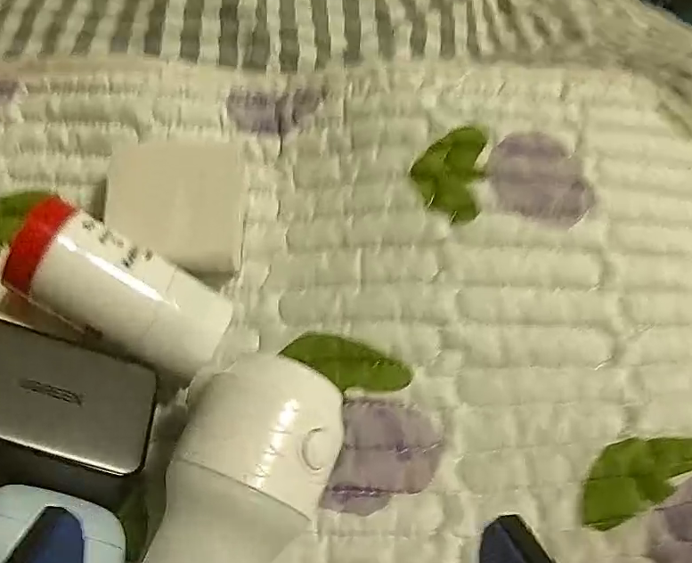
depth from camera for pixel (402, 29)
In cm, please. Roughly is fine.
around 27 cm
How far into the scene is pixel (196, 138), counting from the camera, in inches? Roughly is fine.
around 9 in
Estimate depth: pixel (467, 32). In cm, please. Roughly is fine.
around 28 cm
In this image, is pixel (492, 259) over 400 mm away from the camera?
no
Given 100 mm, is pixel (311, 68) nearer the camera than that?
no
